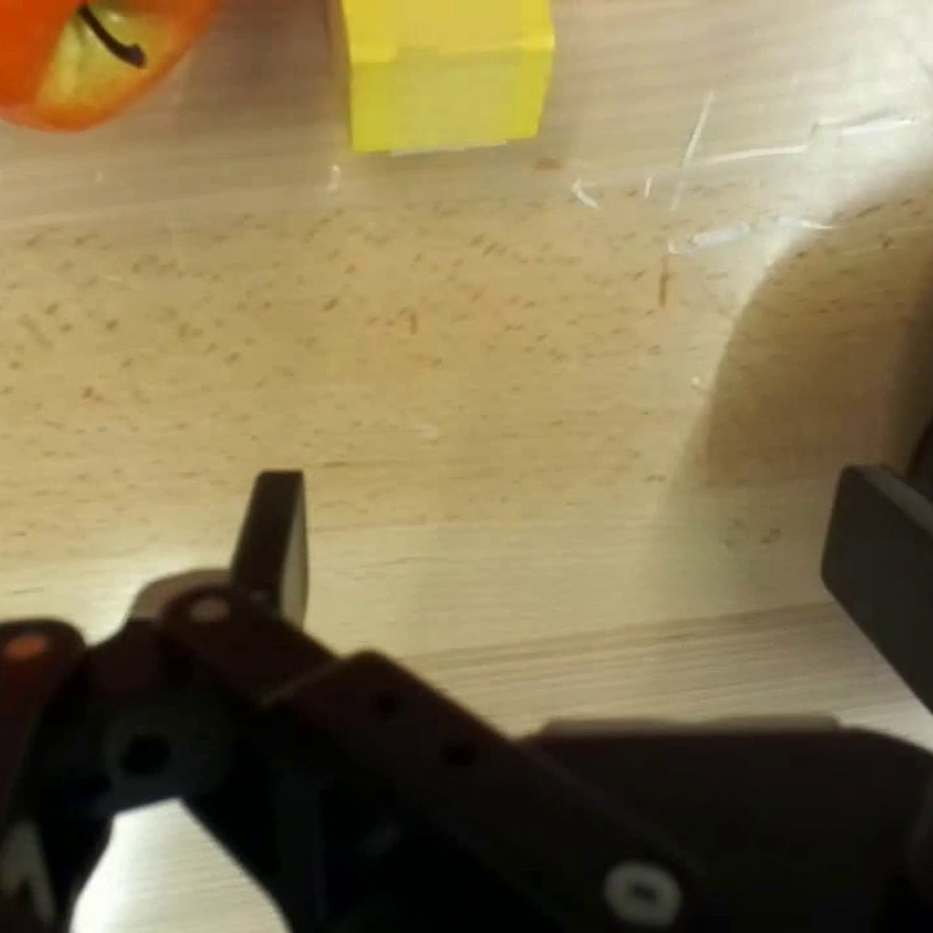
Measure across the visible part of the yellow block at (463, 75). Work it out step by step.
Actual size: about 4.0 cm
Endpoints: (349, 75), (548, 75)
Size in the image = 548 - 349 = 199 px
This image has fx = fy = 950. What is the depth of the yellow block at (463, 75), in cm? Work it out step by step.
Depth = focal length * actual size / size in the image = 950 * 4.0 / 199 = 19.1 cm
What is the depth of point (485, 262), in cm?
23.8
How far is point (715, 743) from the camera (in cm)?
9.3
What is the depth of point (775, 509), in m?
0.281
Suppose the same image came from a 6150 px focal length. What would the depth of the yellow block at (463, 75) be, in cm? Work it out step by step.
Depth = focal length * actual size / size in the image = 6150 * 4.0 / 199 = 123.6 cm
